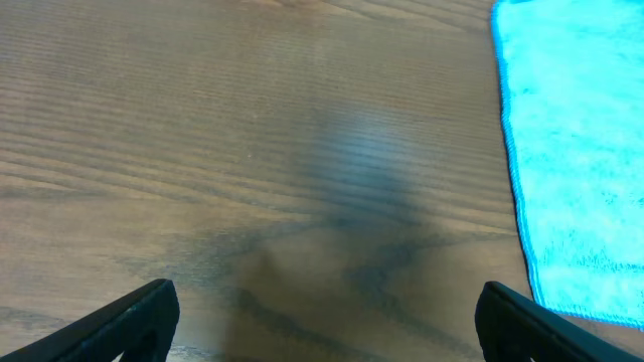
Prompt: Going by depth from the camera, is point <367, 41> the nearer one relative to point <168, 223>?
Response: No

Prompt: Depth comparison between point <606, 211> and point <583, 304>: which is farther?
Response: Point <606, 211>, I'd say.

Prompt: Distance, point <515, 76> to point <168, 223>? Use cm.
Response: roughly 27.8 cm

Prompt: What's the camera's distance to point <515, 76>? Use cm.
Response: It's roughly 26.3 cm from the lens.

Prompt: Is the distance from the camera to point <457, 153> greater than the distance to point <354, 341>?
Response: Yes

